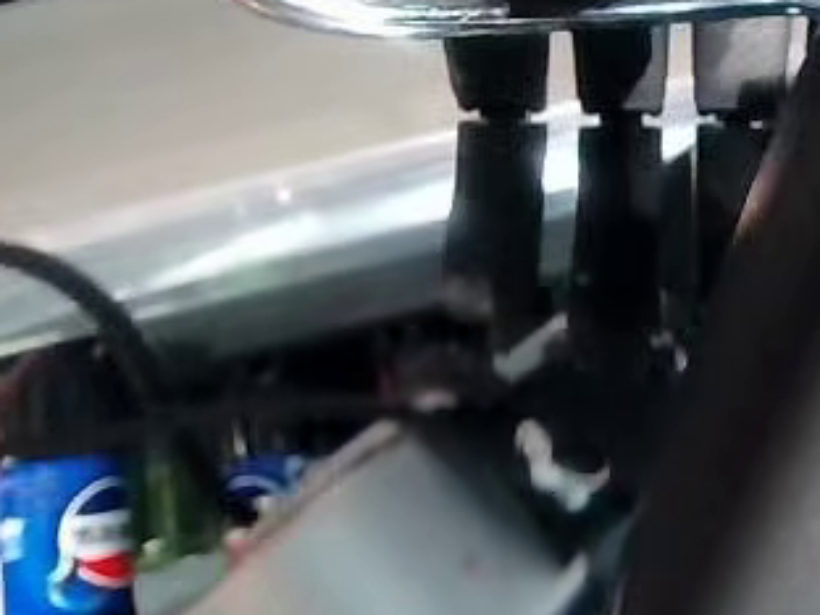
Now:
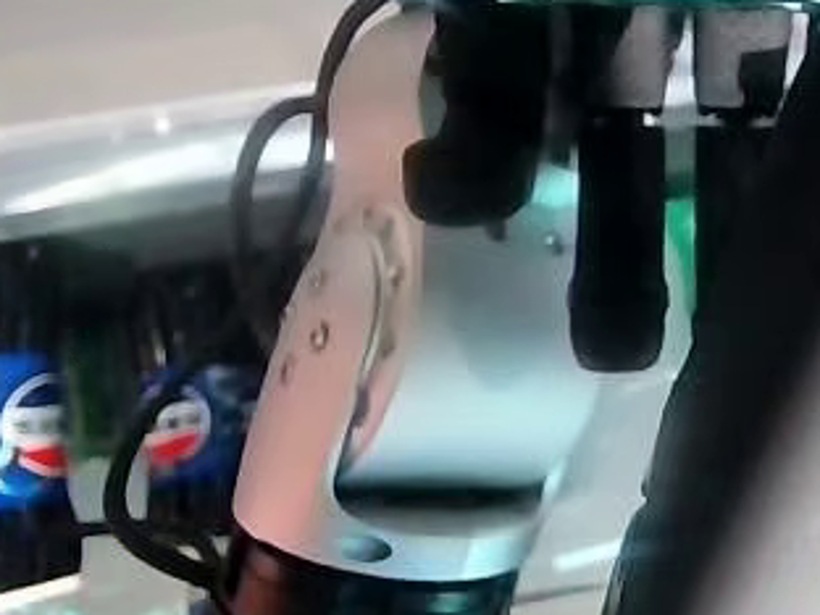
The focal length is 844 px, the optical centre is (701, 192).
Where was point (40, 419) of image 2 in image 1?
[102, 525]
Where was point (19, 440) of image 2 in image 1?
[79, 550]
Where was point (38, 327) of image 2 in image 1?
[102, 428]
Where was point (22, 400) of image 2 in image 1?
[82, 507]
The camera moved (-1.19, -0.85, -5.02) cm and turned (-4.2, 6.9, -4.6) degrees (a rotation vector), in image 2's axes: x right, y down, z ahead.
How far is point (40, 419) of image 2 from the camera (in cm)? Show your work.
Match in image 1: (102, 525)
Lens distortion: small
With the camera's turn undone = (102, 525) rotated by (4.2, -6.9, 4.6) degrees = (-73, 429)
Disparity in x = -73 - 40 = -113 px
Pixels from centre = -73 - 701 = -774 px
Depth = (focal length · move right - pixels from centre · move ahead) / disparity = (844 · (-1.19) - (-774) · (-5.02)) / (-113) = (-1004.36 - 3885.48) / (-113) = -4889.84 / (-113) = 43.3 cm
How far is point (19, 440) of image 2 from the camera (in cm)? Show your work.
Match in image 1: (79, 550)
Lens distortion: small
With the camera's turn undone = (79, 550) rotated by (4.2, -6.9, 4.6) degrees = (-101, 454)
Disparity in x = -101 - 19 = -120 px
Pixels from centre = -101 - 701 = -802 px
Depth = (focal length · move right - pixels from centre · move ahead) / disparity = (844 · (-1.19) - (-802) · (-5.02)) / (-120) = (-1004.36 - 4026.04) / (-120) = -5030.4 / (-120) = 41.9 cm
